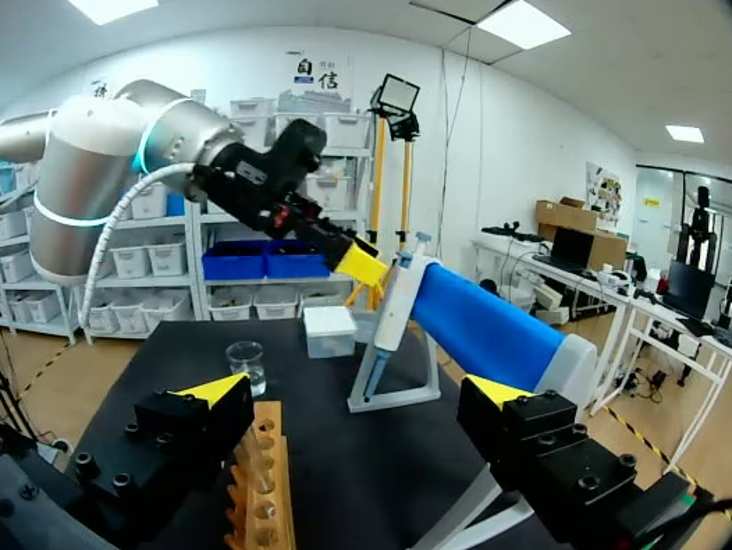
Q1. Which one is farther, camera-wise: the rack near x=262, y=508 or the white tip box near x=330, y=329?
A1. The white tip box is farther.

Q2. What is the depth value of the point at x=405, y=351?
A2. Its depth is about 0.64 m.

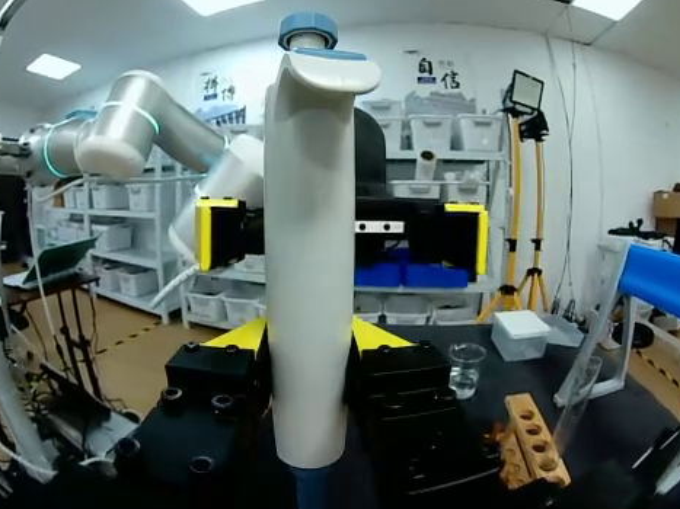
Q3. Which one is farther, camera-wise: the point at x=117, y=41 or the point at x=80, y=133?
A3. The point at x=117, y=41 is farther.

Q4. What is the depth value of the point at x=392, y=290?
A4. Its depth is about 1.90 m.

